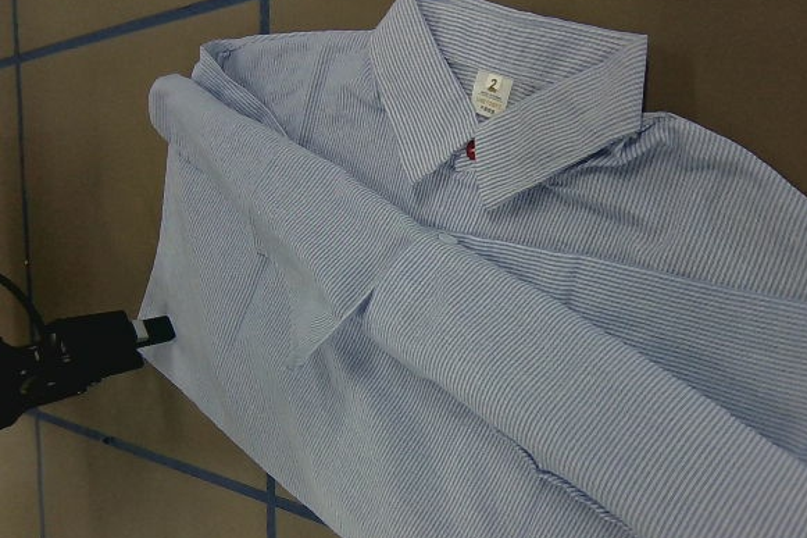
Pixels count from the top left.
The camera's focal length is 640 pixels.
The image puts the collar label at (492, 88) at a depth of 37.4 cm.
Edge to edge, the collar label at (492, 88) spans 2.2 cm.
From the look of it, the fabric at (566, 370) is 33.1 cm from the camera.
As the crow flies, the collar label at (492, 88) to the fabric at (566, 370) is 16.8 cm.
